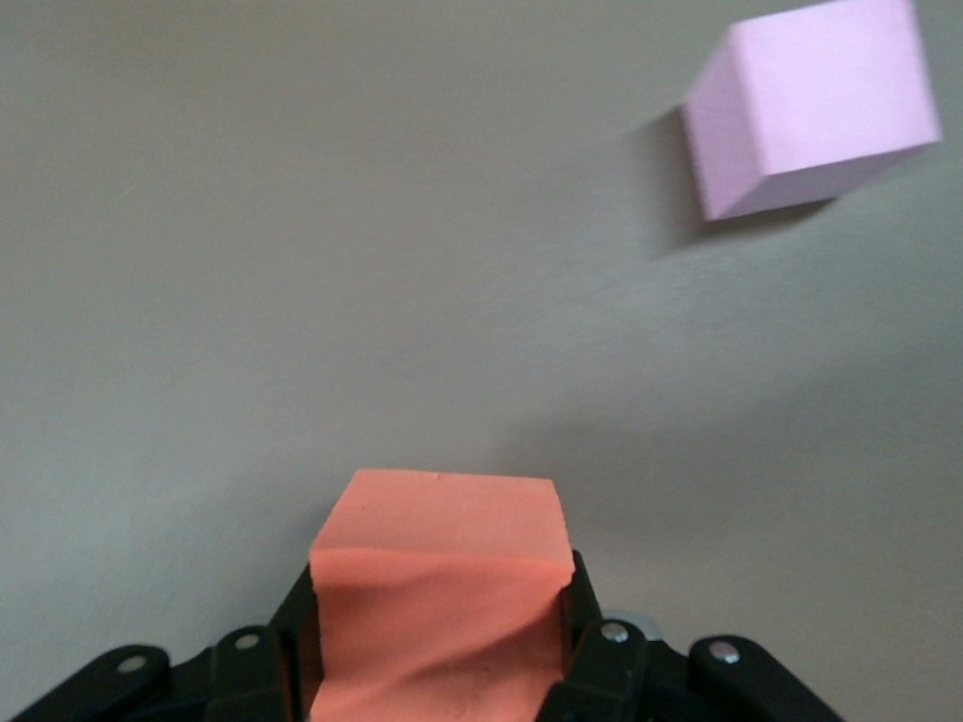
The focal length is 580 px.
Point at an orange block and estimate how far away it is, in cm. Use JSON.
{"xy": [440, 570], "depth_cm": 13.4}
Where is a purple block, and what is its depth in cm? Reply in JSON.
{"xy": [810, 101], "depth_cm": 20.9}
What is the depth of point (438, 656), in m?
0.134
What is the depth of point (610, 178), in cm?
27.1
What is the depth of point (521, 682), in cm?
13.4
